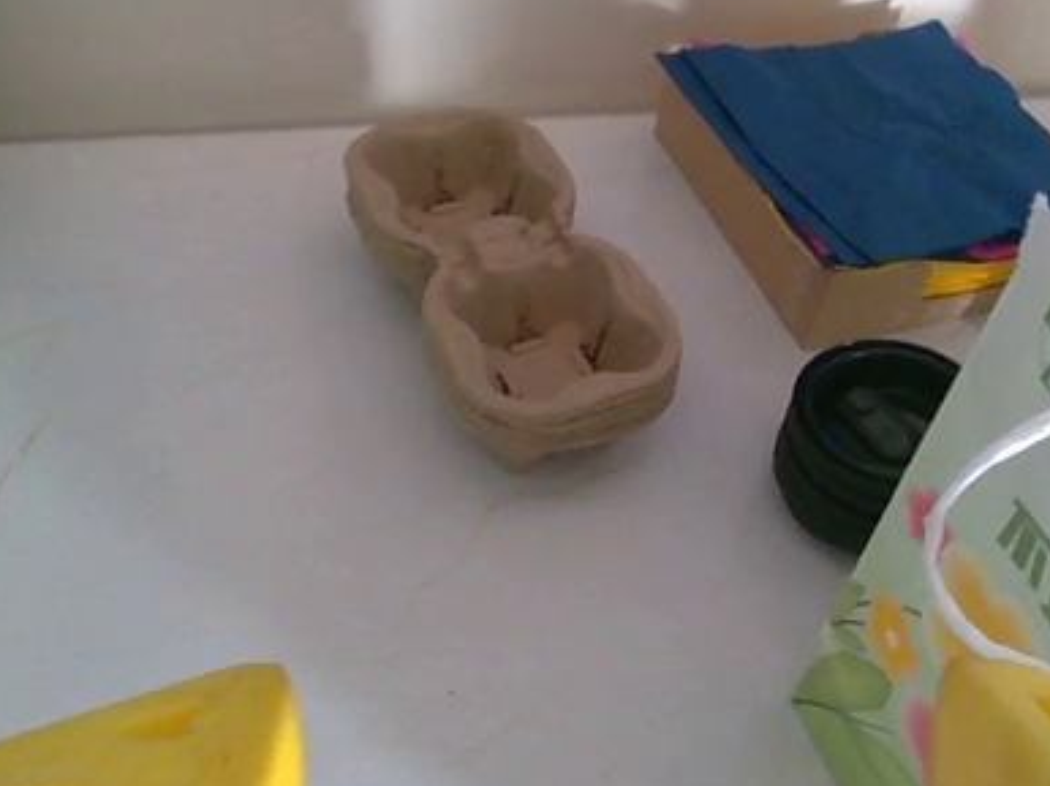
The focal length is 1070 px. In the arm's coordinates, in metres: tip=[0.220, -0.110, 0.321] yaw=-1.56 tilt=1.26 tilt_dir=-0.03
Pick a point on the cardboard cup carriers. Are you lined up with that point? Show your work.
Cardboard cup carriers: pixel (518, 281)
Spot straight below the gripper: below the image
Error right in the image ≈ -0.009 m
Error up in the image ≈ 0.331 m
Image right, in the arm's axes = (cos(yaw), sin(yaw)) = (cos(-1.56), sin(-1.56)) = (0.011, -1.000)
Image up, in the arm's axes = (-sin(yaw), cos(yaw)) = (1.000, 0.011)
Move = error right × image right + error up × image up = -0.009 × (0.011, -1.000) + 0.331 × (1.000, 0.011) = (0.331, 0.013) m
New position = tip + move = (0.220, -0.110) + (0.331, 0.013) = (0.551, -0.097) m
Distance to move = √(0.331² + 0.013²) = 0.331 m
Lined up (within 0.02 m)? 0.331 ≥ 0.02, so no
